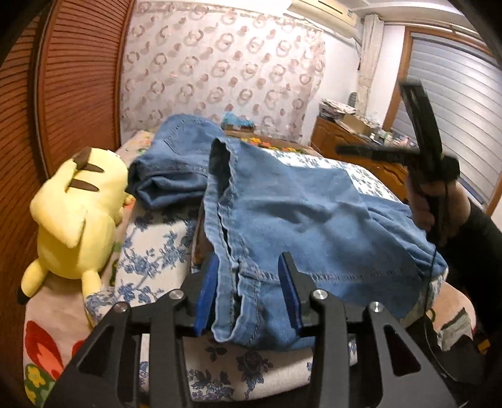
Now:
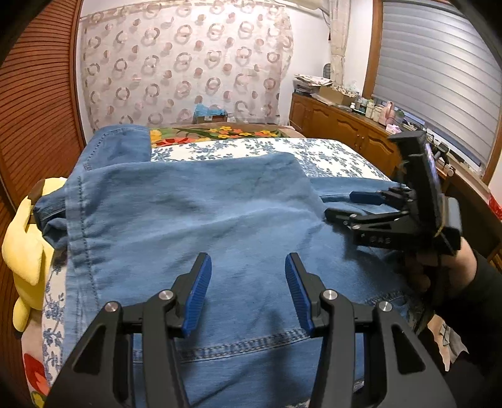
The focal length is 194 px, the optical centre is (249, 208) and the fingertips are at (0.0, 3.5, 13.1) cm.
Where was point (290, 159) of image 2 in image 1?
[346, 175]
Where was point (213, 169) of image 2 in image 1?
[298, 172]
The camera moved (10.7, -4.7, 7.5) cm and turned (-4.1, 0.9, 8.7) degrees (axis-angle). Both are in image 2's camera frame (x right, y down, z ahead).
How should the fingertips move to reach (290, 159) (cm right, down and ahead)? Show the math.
Same point in image 1: (346, 175)
Lens distortion: too large to triangulate
Depth: about 25.7 cm
Right of the camera: about 5.5 cm
Down from the camera: about -6.7 cm
Offset = (right, down, depth) - fingertips = (5.5, -6.7, 25.7) - (0.0, 3.5, 13.1) = (5.5, -10.2, 12.6) cm
Would closing now pinch that exact spot? no
